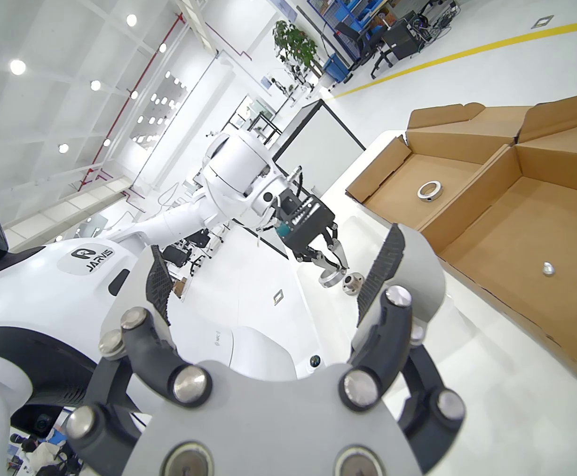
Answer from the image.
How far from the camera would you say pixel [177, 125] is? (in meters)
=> 5.331
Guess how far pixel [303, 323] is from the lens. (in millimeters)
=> 1654
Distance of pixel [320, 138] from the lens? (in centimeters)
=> 107.9
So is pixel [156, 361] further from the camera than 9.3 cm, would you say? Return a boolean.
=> false
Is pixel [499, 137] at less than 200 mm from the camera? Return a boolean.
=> false
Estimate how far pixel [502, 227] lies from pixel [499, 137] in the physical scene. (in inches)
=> 6.4
